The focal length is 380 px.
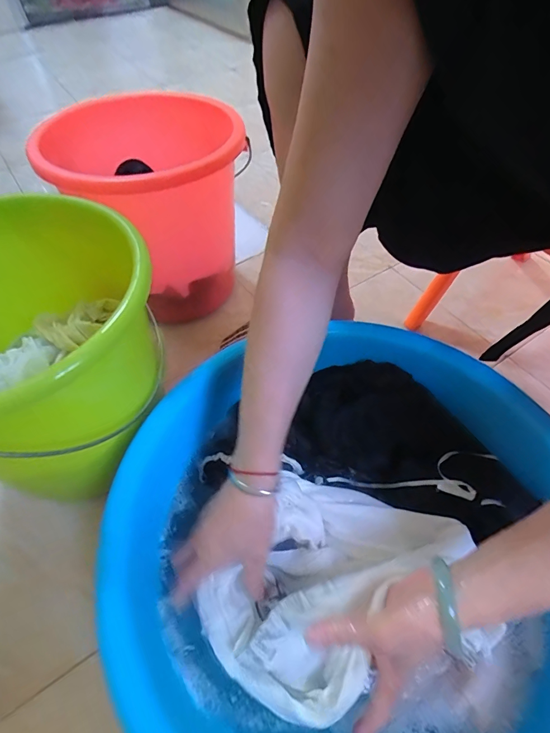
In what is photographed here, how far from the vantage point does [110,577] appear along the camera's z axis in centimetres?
36.8

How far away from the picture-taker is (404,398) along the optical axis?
47.8cm

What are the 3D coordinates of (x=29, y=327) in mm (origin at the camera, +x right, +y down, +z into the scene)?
(-338, -54, 528)

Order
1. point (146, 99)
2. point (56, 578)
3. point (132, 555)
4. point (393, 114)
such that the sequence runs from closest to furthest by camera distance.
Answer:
point (393, 114) → point (132, 555) → point (56, 578) → point (146, 99)

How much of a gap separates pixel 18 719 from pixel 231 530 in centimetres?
32.1

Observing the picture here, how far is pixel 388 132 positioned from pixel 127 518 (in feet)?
1.365

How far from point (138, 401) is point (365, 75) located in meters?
0.383

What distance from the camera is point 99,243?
1.575 feet

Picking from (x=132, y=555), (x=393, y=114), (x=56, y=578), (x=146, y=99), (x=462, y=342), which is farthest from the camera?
(x=462, y=342)

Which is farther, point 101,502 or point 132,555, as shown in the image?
point 101,502

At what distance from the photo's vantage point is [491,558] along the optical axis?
29.8 cm

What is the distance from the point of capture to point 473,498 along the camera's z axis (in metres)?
0.401

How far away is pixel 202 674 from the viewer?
0.360 meters

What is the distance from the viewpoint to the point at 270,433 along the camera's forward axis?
369mm

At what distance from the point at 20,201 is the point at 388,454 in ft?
1.693

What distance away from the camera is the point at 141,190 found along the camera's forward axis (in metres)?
0.492

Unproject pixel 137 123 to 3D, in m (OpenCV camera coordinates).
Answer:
(-0.240, -0.424, 0.669)

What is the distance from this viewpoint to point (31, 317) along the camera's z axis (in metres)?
0.514

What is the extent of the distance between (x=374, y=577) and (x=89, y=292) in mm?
498

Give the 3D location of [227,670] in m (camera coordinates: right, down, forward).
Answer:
(-0.047, 0.296, 0.373)

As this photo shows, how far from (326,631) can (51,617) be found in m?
0.358

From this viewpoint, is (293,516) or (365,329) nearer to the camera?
(293,516)

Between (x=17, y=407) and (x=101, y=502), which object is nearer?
(x=17, y=407)
